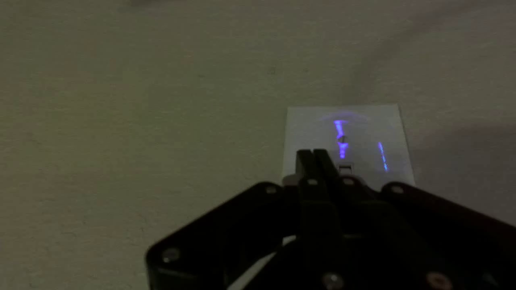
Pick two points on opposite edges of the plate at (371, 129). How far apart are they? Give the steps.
Physical span ≈ 8.3 cm
Opposite edges: (284, 149), (407, 146)
Span in pixels = √((407 - 284)² + (149 - 146)²) = 123 px
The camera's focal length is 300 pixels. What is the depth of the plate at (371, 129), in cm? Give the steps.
Depth = focal length · physical span / span in pixels = 300 · 8.3 / 123 = 20.2 cm
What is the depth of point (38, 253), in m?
0.200
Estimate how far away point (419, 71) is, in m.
0.232
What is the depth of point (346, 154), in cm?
20.3
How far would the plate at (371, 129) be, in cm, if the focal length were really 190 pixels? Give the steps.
Depth = focal length · physical span / span in pixels = 190 · 8.3 / 123 = 12.8 cm
